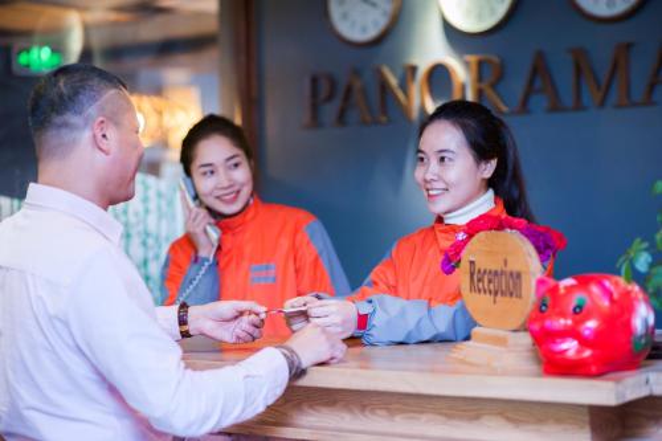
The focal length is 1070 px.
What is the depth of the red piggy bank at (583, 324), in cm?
204.5
